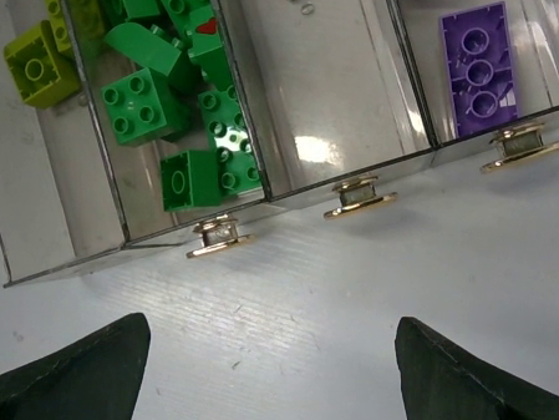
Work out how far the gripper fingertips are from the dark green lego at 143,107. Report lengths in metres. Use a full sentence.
The gap from the gripper tips to the dark green lego at 143,107 is around 0.162 m.
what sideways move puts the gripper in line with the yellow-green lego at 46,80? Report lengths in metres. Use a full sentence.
To line the gripper up with the yellow-green lego at 46,80, it needs to move 0.147 m left.
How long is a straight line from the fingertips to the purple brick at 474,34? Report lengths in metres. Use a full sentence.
The straight-line distance between the gripper tips and the purple brick at 474,34 is 0.196 m.
